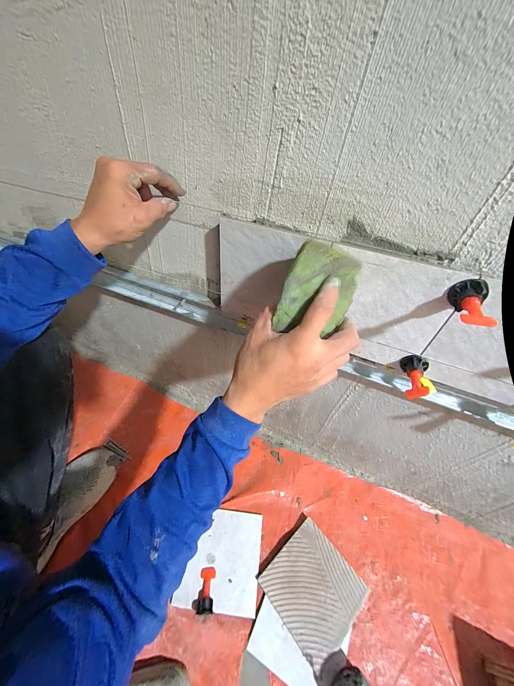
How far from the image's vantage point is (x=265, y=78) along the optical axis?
0.765 ft

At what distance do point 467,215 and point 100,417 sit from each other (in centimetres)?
83.8

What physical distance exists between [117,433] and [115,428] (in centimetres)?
1.6

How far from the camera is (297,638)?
403mm

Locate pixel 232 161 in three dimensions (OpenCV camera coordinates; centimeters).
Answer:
(-3.0, -21.6, 29.0)

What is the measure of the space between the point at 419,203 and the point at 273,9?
0.208 meters

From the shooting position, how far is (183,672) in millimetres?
371

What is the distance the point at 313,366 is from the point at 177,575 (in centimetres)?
23.3

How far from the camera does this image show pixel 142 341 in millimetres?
642

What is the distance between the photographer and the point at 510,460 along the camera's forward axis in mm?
396

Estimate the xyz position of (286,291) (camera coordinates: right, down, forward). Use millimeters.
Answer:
(29, -51, 240)

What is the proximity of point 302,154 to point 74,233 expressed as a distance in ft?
0.887

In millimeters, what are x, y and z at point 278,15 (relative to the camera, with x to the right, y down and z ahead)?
(18, -277, 205)

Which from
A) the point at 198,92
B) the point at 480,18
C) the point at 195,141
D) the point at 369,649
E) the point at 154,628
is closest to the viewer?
the point at 480,18

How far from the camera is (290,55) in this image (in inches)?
8.54

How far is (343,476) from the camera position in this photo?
59.7cm

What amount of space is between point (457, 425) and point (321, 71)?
494 mm

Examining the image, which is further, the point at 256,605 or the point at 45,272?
the point at 256,605

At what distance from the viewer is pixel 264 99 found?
24.3cm

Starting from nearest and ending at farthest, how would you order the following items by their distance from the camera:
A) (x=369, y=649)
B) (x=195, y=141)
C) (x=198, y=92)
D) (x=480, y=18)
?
(x=480, y=18), (x=198, y=92), (x=195, y=141), (x=369, y=649)

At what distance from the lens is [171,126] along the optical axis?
0.295m

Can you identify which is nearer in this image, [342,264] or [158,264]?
[342,264]

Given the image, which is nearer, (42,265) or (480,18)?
(480,18)
